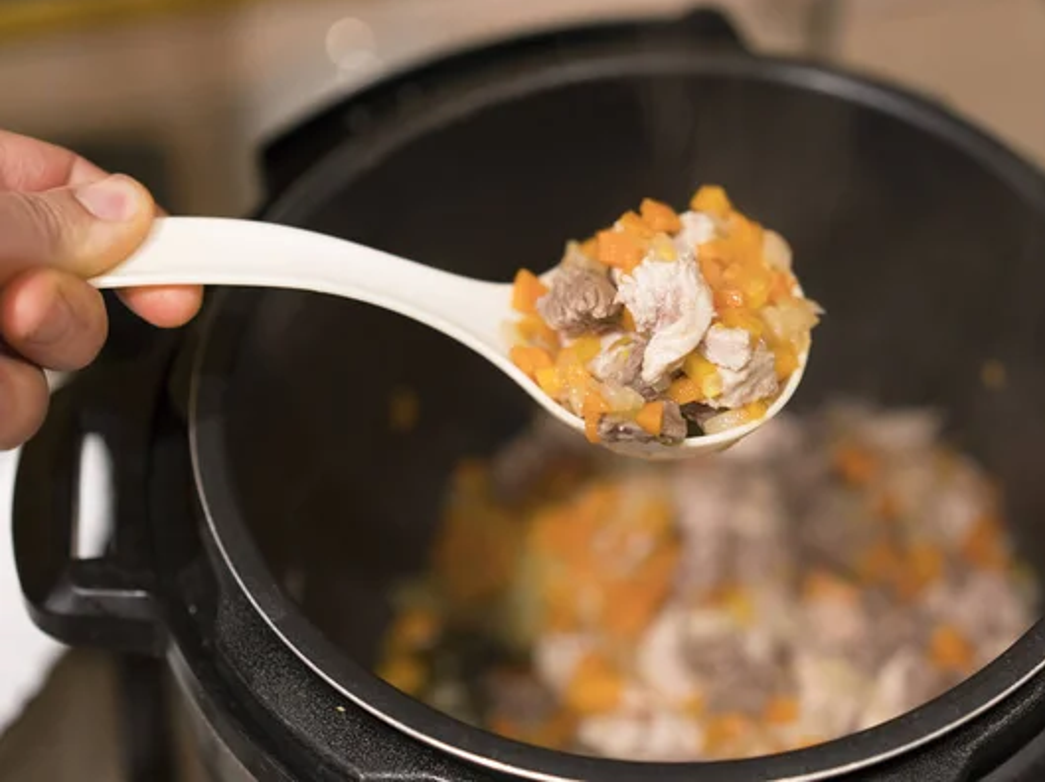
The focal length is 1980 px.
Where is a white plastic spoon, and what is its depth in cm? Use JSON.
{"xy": [370, 283], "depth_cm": 47.3}
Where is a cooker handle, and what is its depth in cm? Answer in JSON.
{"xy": [52, 494], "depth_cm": 48.0}
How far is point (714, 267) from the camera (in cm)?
46.9
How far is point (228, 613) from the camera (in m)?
0.45
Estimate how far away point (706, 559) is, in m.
0.61
